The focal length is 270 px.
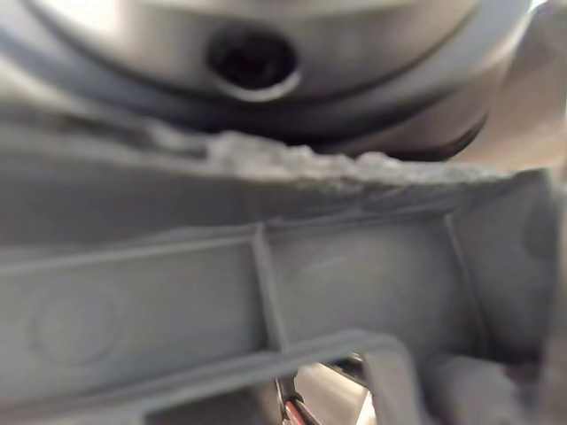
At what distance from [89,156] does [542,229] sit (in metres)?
0.088

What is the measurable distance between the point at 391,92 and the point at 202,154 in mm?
41

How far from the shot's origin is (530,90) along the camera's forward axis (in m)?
0.083

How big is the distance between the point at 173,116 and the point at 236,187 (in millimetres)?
30

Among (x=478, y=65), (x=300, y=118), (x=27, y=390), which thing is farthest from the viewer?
(x=300, y=118)

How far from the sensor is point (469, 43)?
5.5cm

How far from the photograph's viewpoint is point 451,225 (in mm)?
74

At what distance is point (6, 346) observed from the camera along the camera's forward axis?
0.123 feet

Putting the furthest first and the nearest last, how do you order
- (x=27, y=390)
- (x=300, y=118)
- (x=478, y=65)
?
(x=300, y=118)
(x=478, y=65)
(x=27, y=390)

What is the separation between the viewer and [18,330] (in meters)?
0.039

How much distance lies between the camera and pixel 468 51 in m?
0.056

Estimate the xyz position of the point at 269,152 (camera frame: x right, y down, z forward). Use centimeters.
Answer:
(-0.2, -1.2, 4.7)

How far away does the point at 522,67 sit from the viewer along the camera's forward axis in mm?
85

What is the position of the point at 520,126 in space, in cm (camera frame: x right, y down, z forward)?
(7.7, -3.1, 8.5)

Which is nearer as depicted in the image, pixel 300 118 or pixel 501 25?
pixel 501 25

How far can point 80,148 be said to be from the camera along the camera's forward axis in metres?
0.038

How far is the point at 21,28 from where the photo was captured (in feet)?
0.140

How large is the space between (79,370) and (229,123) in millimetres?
58

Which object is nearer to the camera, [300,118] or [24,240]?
[24,240]

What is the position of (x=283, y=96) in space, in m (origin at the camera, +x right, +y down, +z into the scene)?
(0.000, -0.032, 0.069)

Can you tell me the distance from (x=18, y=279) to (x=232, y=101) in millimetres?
53

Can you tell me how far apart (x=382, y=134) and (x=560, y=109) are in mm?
65

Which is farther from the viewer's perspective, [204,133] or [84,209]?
[204,133]
